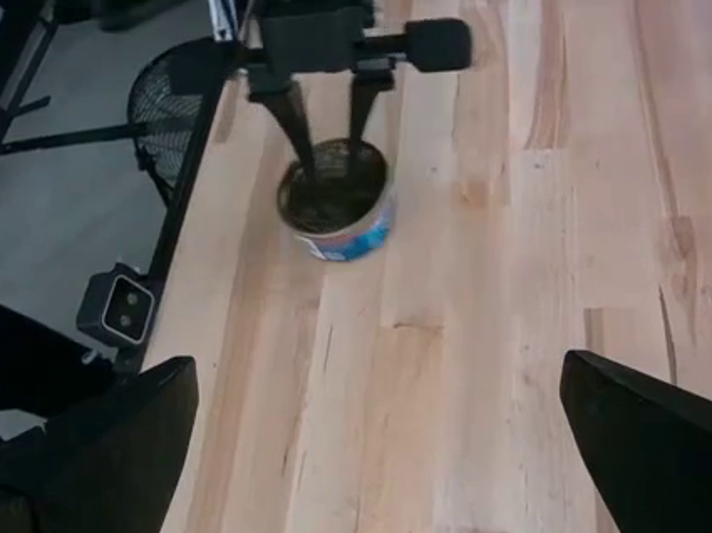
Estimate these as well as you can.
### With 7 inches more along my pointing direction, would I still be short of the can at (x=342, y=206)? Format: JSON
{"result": true}

